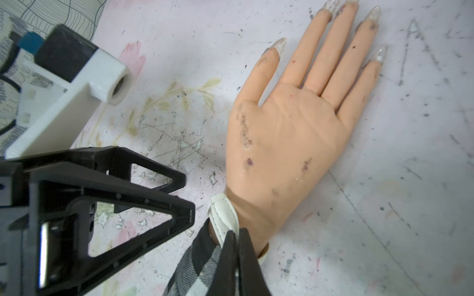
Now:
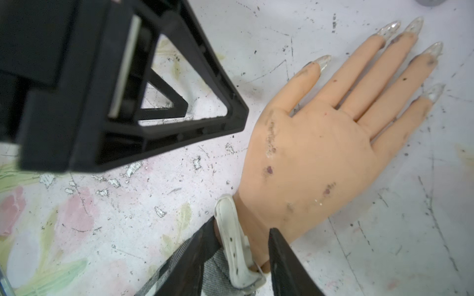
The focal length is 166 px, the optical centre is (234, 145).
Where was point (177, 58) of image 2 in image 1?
[184, 93]
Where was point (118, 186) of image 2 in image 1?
[153, 214]
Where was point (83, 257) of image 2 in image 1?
[133, 285]
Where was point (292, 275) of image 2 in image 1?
on the gripper
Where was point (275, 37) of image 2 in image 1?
[260, 48]
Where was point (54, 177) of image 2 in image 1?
[107, 217]
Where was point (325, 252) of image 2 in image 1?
[358, 245]
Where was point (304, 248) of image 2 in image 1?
[333, 245]
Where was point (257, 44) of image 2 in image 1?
[246, 59]
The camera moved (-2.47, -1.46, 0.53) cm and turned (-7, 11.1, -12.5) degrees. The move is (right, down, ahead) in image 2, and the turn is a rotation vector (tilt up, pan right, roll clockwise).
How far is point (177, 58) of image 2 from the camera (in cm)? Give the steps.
Same point in image 1: (184, 93)
Lens distortion: small, but non-square pixels can throw off triangulation
Depth by eye ≈ 20.2 cm
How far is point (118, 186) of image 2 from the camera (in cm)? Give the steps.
Same point in image 1: (153, 214)
Lens distortion: small
Without the rotation = (153, 214) rotated by (7, -11.1, 12.5) degrees = (100, 174)
Parallax in x = 100 - 118 = -18 px
Pixels from centre = 100 - 234 = -134 px
Depth = (focal length · move right - pixels from centre · move ahead) / parallax = (166 · (-2.47) - (-134) · 0.53) / (-18) = (-410.02 - (-71.02)) / (-18) = -339 / (-18) = 18.8 cm
